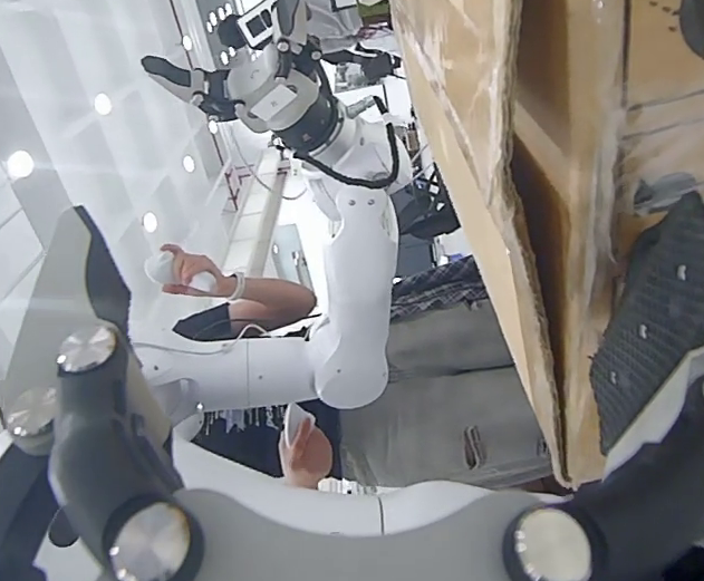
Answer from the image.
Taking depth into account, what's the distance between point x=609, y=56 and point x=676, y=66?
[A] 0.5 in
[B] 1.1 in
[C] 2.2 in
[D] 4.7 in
A
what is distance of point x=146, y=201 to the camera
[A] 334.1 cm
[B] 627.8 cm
B
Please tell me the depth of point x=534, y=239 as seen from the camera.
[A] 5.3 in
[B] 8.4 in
A
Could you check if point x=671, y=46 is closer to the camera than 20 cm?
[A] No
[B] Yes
B
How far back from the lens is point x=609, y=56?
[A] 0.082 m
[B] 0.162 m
A
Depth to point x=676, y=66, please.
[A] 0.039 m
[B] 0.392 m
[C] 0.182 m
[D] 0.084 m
D
